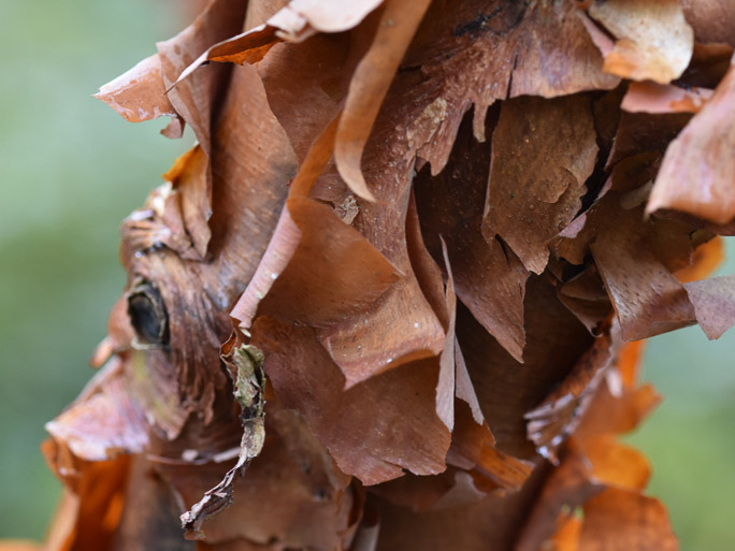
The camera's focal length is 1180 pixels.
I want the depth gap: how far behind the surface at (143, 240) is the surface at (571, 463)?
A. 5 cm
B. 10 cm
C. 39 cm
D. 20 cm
A.
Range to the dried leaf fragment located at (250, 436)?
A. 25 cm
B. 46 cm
A.
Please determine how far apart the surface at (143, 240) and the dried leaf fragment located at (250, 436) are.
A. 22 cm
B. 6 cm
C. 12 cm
B.
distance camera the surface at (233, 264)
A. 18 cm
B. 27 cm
B.
